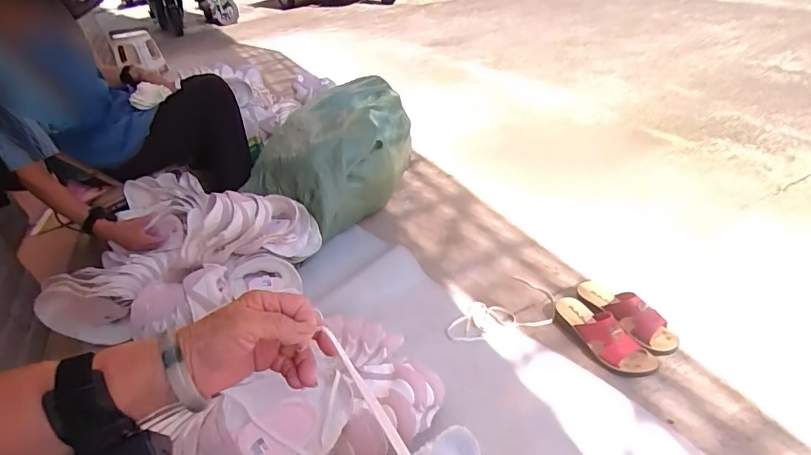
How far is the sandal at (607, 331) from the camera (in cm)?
94.3
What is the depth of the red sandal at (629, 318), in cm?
98.6
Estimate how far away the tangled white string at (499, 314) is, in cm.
105.5
